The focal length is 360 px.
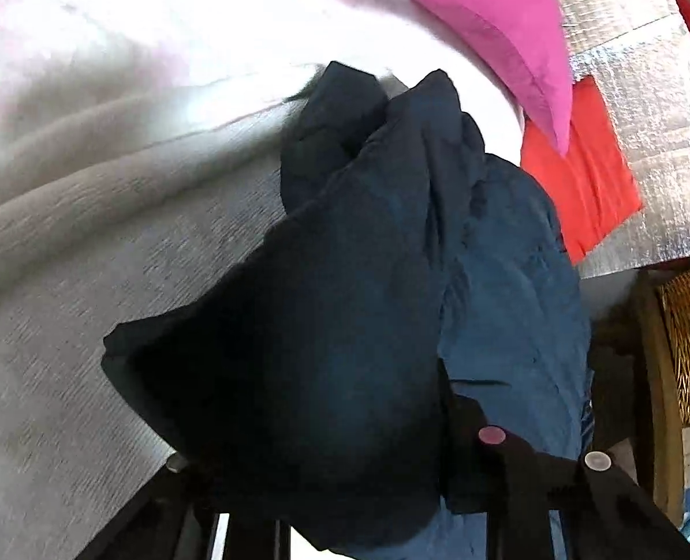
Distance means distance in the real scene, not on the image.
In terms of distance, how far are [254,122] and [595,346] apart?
1223mm

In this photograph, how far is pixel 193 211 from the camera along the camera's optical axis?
0.409ft

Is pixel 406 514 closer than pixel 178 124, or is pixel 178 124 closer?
pixel 406 514

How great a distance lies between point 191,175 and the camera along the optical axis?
12.5 cm

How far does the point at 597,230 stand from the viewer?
2.201 ft

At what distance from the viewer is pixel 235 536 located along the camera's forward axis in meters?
0.05

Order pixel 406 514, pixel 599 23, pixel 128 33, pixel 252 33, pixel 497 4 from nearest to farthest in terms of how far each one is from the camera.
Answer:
pixel 406 514 → pixel 128 33 → pixel 252 33 → pixel 497 4 → pixel 599 23

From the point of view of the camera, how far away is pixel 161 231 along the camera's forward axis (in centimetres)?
11.4

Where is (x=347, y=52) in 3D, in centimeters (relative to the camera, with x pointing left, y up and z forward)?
(0.2, 17.1, 22.9)

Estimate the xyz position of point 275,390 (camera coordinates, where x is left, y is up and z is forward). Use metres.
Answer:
(0.015, -0.023, 0.070)

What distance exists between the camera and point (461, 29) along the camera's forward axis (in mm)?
278

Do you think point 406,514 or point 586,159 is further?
point 586,159

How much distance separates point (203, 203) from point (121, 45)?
0.294 ft

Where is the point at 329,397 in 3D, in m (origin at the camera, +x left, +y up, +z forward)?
(0.004, -0.025, 0.074)

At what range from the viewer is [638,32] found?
17.29 inches

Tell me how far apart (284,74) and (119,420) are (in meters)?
0.18

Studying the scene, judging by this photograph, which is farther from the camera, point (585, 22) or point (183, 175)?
point (585, 22)

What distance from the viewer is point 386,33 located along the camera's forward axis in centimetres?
31.4

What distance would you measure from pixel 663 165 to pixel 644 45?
1.024 feet

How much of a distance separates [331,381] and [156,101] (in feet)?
0.42

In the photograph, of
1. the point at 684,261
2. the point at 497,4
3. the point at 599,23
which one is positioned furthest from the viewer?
the point at 684,261

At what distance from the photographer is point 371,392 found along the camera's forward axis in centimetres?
7.9

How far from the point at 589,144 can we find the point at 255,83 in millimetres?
754
